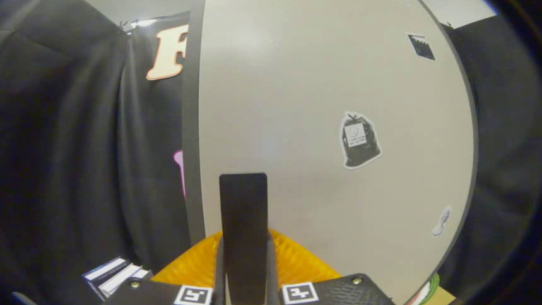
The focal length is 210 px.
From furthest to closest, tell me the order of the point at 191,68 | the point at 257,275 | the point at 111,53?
the point at 111,53 → the point at 191,68 → the point at 257,275

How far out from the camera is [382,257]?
0.536ft

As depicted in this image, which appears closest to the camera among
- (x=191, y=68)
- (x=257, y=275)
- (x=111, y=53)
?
(x=257, y=275)

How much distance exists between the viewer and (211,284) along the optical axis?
7.2cm

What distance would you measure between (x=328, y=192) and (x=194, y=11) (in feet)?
0.767

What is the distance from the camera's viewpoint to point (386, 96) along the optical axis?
0.160m

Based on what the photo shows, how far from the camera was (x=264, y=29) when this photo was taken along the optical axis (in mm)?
155

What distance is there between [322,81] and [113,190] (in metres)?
0.813

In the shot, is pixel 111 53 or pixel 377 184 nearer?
pixel 377 184

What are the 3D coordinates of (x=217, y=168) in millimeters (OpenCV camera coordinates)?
(-41, 14, 155)

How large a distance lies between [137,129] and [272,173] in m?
0.691

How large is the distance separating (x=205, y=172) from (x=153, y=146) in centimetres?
59.5

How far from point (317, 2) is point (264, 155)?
189mm

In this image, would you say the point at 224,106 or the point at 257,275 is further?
the point at 224,106

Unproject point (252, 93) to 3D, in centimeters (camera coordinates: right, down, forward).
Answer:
(-1.4, -5.3, 15.5)

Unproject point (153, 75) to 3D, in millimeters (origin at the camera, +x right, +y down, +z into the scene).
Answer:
(-428, -332, 629)

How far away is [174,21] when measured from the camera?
2.167 feet

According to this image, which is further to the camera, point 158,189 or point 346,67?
point 158,189

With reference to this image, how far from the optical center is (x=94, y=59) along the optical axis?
483mm

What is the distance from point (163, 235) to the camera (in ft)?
2.045

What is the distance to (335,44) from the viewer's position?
158 millimetres

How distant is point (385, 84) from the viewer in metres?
0.160

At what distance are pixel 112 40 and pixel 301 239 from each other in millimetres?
1041
